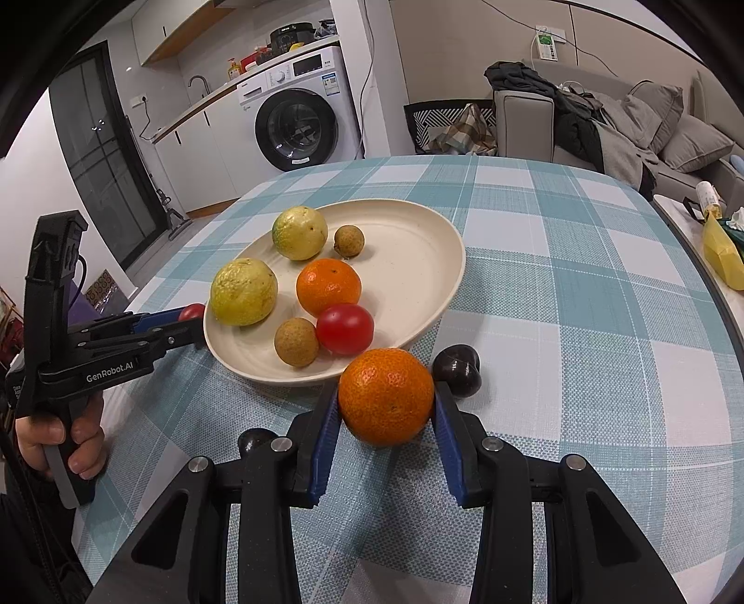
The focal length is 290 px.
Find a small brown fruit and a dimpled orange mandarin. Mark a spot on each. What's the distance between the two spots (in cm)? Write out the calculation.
Small brown fruit: at (295, 343), depth ≈ 15.0 cm
Dimpled orange mandarin: at (386, 389), depth ≈ 10.1 cm
Difference across the image ≈ 5.1 cm
Depth difference = 15.0 - 10.1 = 4.9 cm
Total distance = √(difference across the image² + depth difference²) = √(5.1² + 4.9²) = 7.1 cm
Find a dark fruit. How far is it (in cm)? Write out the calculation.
Location: (455, 365)
Edges: (453, 345), (459, 397)
Size in pixels = √((459 - 453)² + (397 - 345)²) = 52 px
Real size ≈ 2.5 cm
Depth = focal length · real size / size in pixels = 290 · 2.5 / 52 = 13.9 cm
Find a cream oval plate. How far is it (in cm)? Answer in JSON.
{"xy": [409, 265], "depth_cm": 21.5}
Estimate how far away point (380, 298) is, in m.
0.196
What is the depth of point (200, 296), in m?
0.266
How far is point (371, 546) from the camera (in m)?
0.096
